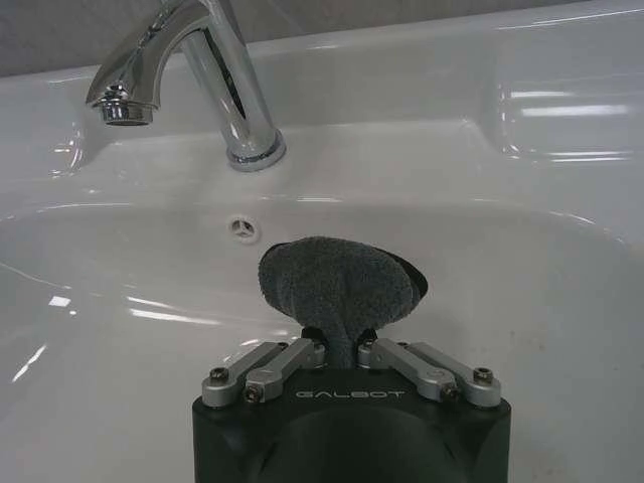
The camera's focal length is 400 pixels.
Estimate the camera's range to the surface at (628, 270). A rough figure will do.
About 21 cm
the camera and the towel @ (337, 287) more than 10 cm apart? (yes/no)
Yes
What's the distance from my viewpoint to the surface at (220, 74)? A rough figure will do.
About 27 cm
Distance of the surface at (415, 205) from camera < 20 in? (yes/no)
Yes
